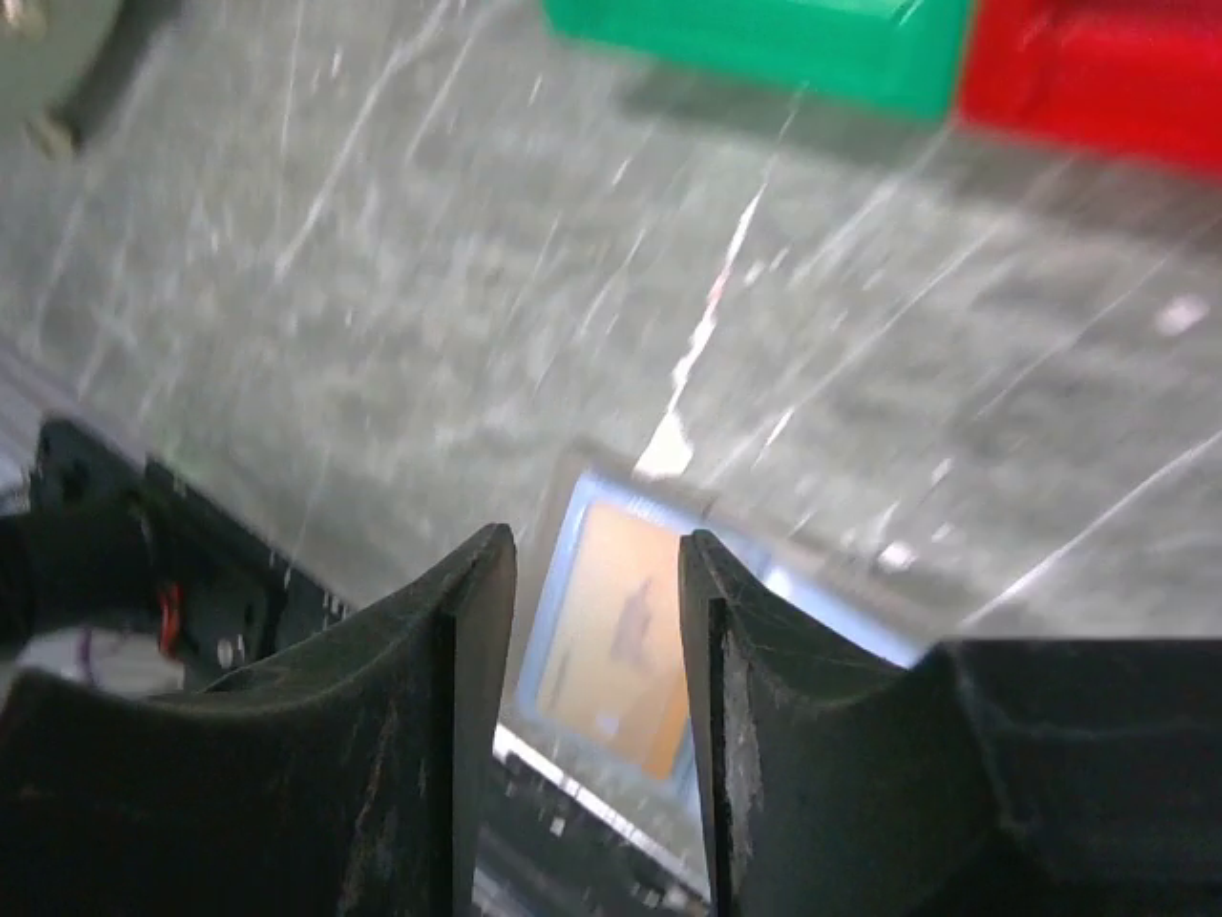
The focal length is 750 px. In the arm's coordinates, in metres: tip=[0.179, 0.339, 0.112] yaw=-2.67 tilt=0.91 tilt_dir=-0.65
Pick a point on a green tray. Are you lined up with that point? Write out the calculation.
Green tray: at (888, 56)
Spot straight below the gripper: (772, 481)
Error right in the picture ≈ 0.040 m
Error up in the picture ≈ 0.107 m
Picture right, in the arm's axes = (cos(yaw), sin(yaw)) = (cos(-2.67), sin(-2.67)) = (-0.891, -0.454)
Picture up, in the arm's axes = (-sin(yaw), cos(yaw)) = (0.454, -0.891)
Move = error right × picture right + error up × picture up = 0.040 × (-0.891, -0.454) + 0.107 × (0.454, -0.891) = (0.013, -0.113) m
New position = tip + move = (0.179, 0.339) + (0.013, -0.113) = (0.192, 0.226) m
Length of the move = √(0.013² + (-0.113)²) = 0.114 m
Lined up (within 0.02 m)? 0.114 ≥ 0.02, so no
